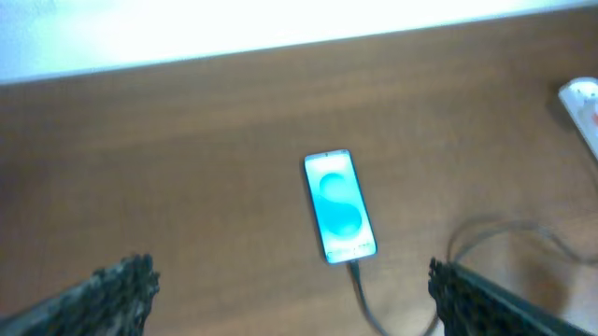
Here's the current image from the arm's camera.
Which side of the fingers is the phone seen at [349, 244] on, and how far over? right 71 millimeters
How far must the jaws travel forward to reach the level of the phone seen at [349, 244]? 267 millimeters
